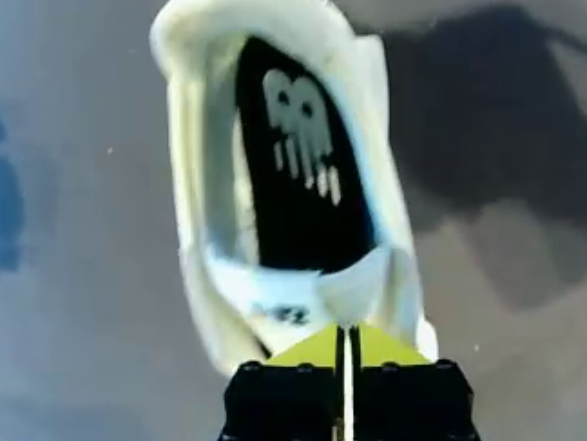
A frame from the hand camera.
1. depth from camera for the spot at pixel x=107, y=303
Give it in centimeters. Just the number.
25.7
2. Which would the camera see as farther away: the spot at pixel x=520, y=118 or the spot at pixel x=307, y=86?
spot at pixel x=520, y=118
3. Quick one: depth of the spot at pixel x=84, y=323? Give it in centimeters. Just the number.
26.8
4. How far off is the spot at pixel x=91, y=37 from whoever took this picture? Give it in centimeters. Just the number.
20.9
